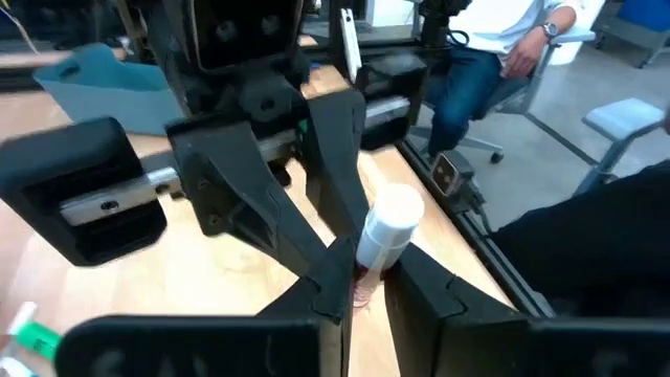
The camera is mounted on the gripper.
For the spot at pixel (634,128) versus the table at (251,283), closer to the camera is the table at (251,283).
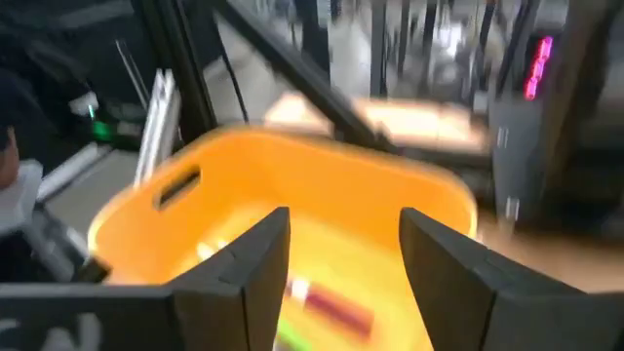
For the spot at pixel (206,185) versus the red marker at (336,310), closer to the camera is the red marker at (336,310).
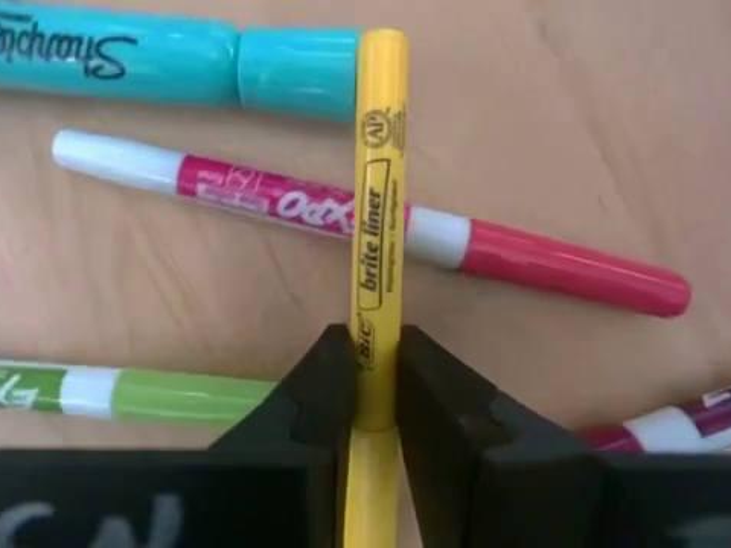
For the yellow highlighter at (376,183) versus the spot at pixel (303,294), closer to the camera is the yellow highlighter at (376,183).
